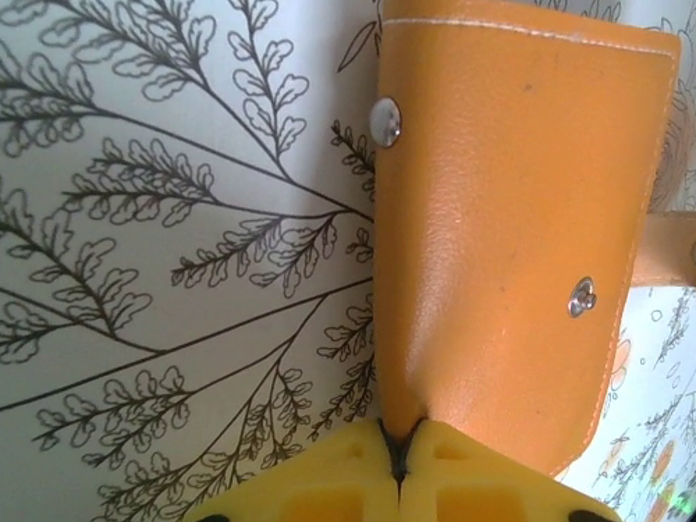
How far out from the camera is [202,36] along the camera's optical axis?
6.7 cm

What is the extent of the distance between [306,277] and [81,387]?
34 millimetres

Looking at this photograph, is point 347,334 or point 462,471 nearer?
point 462,471

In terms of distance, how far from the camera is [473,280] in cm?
8.3

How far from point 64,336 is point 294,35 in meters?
0.048

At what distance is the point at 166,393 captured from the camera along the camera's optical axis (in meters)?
0.078

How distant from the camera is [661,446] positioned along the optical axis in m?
0.234

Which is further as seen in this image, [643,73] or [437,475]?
[643,73]

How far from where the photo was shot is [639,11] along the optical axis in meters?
0.122

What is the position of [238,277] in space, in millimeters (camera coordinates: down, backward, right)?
(2, -80, -16)

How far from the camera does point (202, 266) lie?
0.076 metres

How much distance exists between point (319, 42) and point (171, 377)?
5.1 centimetres

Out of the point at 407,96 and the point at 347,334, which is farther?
the point at 347,334

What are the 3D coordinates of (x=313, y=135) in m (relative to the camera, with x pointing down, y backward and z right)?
(-0.018, -0.080, -0.005)

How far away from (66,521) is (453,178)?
0.230 feet

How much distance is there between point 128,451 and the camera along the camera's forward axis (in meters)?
0.078

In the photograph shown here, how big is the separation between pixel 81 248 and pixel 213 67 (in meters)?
0.027

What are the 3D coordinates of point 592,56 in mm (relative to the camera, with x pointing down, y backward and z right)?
(-33, -84, 40)

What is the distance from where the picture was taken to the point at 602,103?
8.9 centimetres

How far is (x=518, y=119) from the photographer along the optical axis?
0.079m
